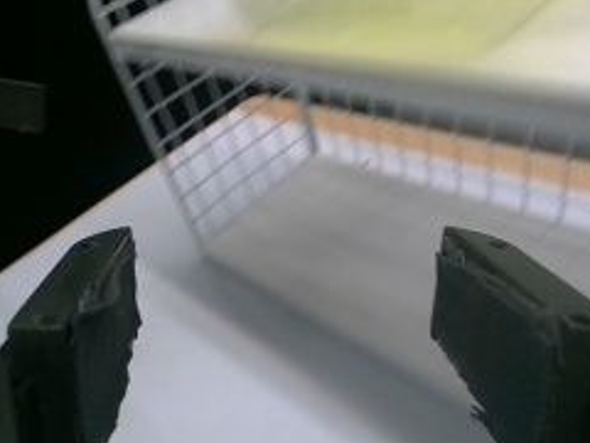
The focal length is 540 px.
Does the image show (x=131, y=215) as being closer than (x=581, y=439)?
No

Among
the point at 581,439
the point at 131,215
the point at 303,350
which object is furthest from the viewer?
the point at 131,215

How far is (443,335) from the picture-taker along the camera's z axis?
0.326ft

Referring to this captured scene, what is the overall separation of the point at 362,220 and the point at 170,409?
8.12 inches

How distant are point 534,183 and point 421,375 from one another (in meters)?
0.19

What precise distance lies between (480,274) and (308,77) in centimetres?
16.9

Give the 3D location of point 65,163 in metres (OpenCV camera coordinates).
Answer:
(-0.513, -0.129, 1.148)

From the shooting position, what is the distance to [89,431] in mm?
69

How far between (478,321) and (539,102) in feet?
0.37

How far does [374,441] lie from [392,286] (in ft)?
0.35

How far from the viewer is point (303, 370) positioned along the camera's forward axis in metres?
0.36

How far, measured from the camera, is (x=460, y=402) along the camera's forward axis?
0.31m

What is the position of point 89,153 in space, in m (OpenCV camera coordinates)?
(-0.463, -0.152, 1.165)

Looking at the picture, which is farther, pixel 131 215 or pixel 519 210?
pixel 131 215

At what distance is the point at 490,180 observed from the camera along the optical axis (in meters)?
0.44

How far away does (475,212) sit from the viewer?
1.354ft

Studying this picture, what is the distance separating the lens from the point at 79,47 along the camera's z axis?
3.506ft

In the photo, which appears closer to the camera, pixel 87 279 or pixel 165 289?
pixel 87 279

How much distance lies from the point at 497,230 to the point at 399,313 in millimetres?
97

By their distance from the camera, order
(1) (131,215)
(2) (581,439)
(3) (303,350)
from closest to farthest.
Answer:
1. (2) (581,439)
2. (3) (303,350)
3. (1) (131,215)

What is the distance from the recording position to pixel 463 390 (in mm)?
312

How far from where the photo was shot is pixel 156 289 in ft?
1.48

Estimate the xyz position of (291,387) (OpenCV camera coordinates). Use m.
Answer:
(-0.003, 0.108, 0.347)
